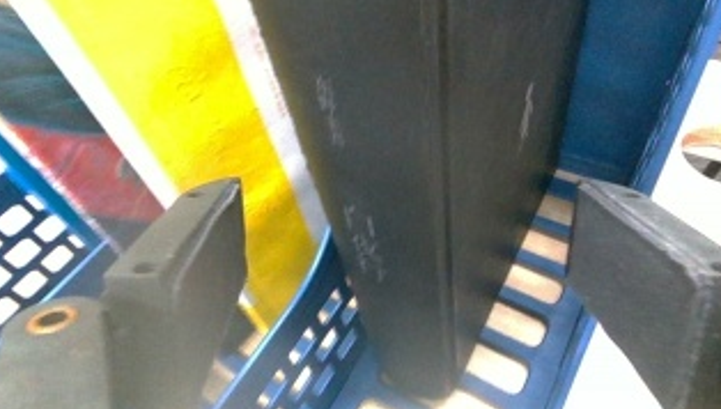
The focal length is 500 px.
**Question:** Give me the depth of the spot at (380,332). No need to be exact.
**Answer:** Roughly 18 centimetres.

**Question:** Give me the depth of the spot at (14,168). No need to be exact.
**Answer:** Roughly 20 centimetres.

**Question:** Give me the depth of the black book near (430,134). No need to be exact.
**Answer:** Roughly 10 centimetres.

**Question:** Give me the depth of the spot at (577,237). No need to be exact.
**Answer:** Roughly 10 centimetres.

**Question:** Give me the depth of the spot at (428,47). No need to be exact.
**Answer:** Roughly 8 centimetres.

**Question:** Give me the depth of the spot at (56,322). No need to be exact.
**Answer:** Roughly 6 centimetres.

